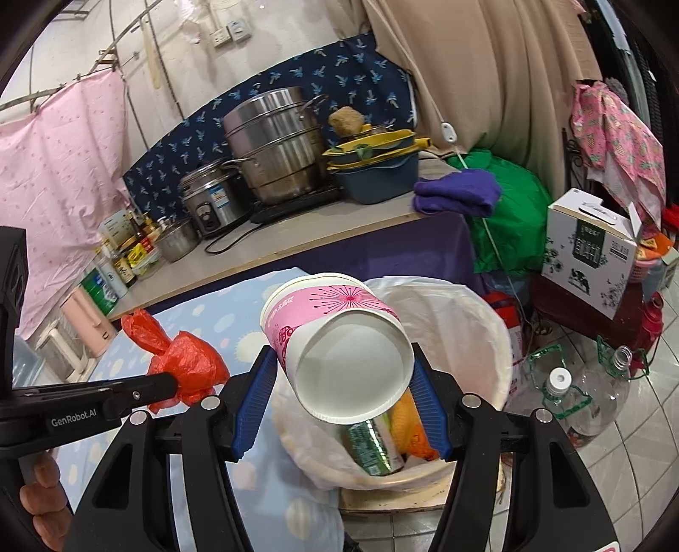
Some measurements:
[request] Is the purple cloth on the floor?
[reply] No, it is up on the counter.
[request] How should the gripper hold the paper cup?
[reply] Gently, without crushing it.
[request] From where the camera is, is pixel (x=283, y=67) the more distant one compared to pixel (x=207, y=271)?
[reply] yes
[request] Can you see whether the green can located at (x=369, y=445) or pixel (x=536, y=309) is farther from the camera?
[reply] pixel (x=536, y=309)
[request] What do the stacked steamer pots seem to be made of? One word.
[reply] Metal
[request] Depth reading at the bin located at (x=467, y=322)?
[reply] approx. 279 millimetres
